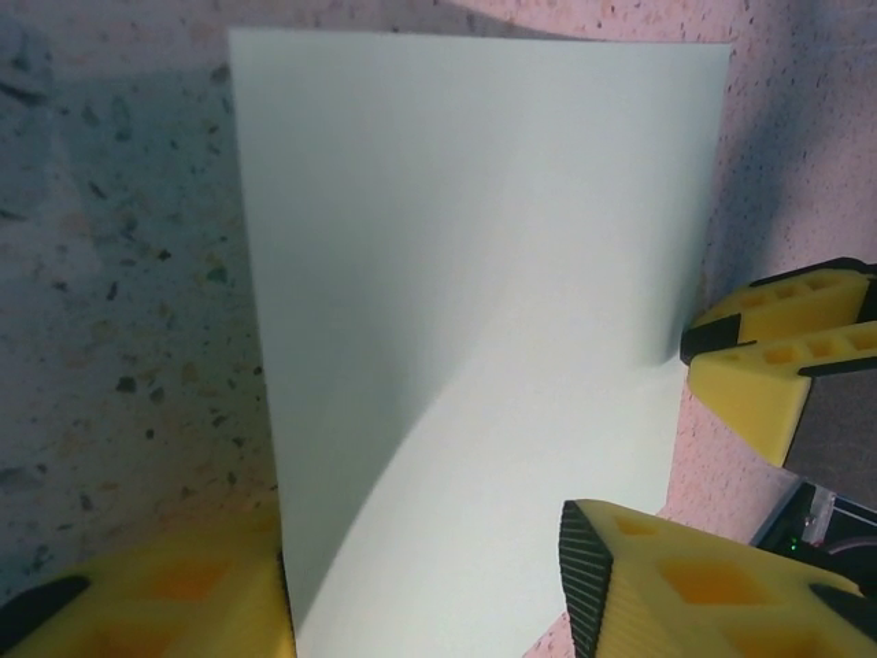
hand-cam up/down offset from the gripper's centerline to the paper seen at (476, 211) (millimeters; use signs: + is down): -44
the paper lateral displacement from the gripper axis (millimeters; count right as positive): 6
the paper z distance from camera (millimeters): 109
